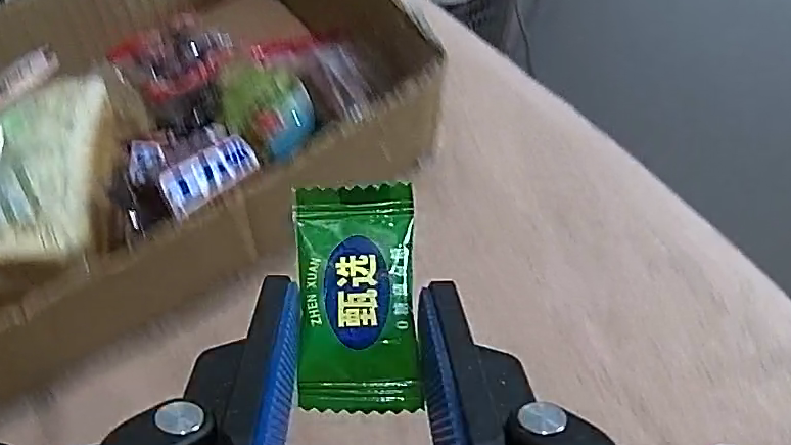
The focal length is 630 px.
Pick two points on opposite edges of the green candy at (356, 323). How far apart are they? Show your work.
Actual size ~ 4.6 cm
Edges: (351, 188), (360, 412)
Apparent size = sqrt((360 - 351)**2 + (412 - 188)**2) = 224 px
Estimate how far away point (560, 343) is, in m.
0.240
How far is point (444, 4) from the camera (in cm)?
76.3
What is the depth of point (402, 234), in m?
0.127
